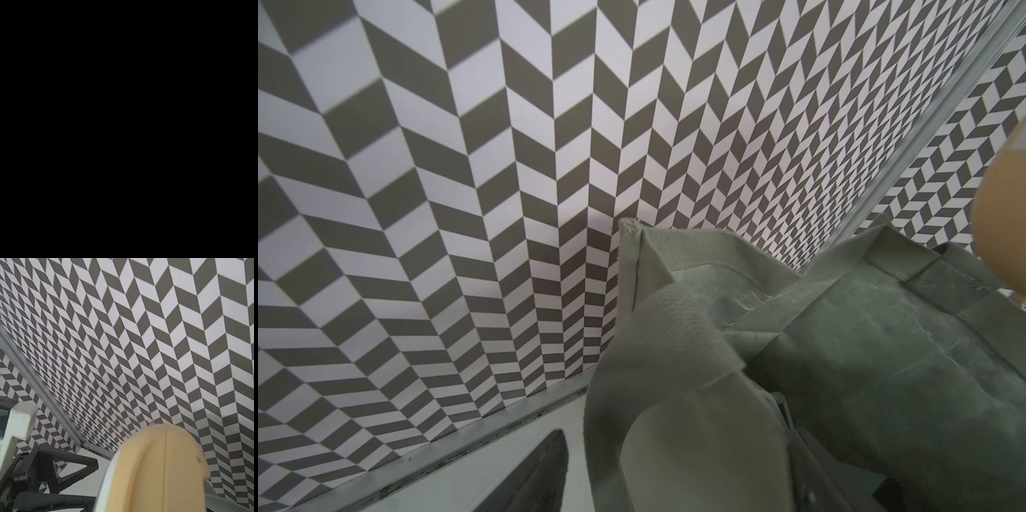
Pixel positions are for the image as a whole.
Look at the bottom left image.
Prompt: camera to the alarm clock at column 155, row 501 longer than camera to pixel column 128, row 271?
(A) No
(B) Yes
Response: (A) No

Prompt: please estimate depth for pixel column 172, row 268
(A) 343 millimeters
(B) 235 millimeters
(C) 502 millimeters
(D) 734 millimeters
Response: (B) 235 millimeters

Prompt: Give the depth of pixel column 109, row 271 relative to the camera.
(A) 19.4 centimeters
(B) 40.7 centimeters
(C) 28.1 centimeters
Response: (C) 28.1 centimeters

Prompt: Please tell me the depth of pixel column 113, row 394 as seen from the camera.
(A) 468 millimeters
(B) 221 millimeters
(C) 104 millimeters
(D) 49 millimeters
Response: (A) 468 millimeters

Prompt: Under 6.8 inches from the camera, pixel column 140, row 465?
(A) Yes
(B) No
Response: (A) Yes

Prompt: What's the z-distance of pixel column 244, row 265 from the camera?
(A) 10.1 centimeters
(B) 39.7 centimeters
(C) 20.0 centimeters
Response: (C) 20.0 centimeters

